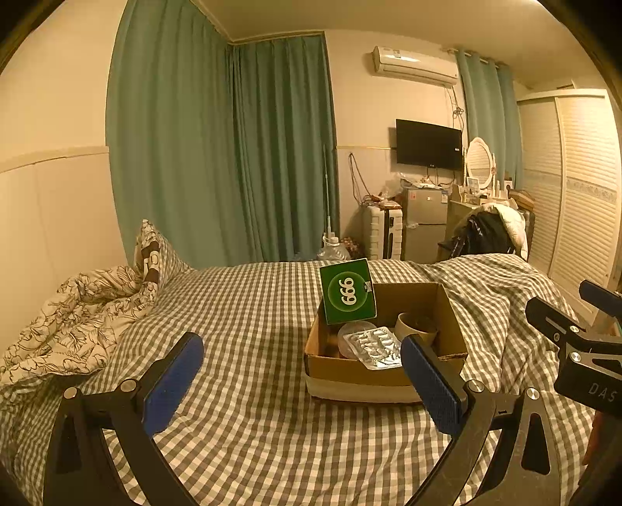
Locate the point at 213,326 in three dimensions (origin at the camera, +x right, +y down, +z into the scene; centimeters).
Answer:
(-21.7, 16.1, 48.4)

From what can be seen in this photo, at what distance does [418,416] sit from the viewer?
10.11 inches

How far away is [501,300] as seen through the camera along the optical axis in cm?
44.4

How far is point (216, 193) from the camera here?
160.5 centimetres

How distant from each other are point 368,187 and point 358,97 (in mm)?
903

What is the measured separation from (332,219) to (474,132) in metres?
1.860

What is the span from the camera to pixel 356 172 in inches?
84.88

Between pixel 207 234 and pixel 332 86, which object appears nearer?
pixel 207 234

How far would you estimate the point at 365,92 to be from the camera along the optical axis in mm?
1898

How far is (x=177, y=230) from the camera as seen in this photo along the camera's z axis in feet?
3.731

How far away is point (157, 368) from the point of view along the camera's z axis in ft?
0.225

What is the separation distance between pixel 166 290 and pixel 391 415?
704 millimetres

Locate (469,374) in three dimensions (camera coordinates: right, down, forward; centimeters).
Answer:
(28.3, 20.6, 31.4)

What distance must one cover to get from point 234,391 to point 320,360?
0.584 ft

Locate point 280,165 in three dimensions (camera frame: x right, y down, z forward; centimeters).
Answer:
(-28.7, -83.9, 217.5)

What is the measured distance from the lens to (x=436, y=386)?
0.071m

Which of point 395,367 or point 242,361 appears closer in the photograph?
point 395,367

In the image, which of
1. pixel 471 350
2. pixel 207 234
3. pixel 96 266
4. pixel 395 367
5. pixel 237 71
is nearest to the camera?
pixel 395 367

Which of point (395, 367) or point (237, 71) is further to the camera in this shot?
point (237, 71)

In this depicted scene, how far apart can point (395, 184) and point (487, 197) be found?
3.298ft

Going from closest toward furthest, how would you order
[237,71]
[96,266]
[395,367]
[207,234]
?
[395,367] < [96,266] < [207,234] < [237,71]

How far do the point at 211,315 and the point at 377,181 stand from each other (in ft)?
6.650

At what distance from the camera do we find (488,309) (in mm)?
441
